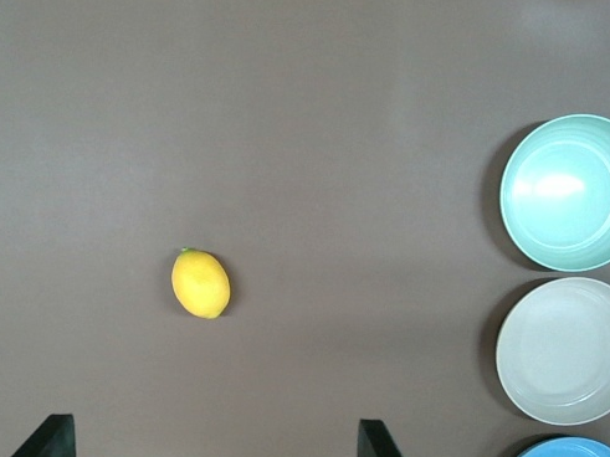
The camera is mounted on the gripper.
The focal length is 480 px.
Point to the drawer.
The camera can't see the drawer from here.
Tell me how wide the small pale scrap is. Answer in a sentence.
There isn't a small pale scrap in this view.
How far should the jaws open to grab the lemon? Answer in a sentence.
It measures about 77mm.
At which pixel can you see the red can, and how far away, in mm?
The camera can't see the red can from here.
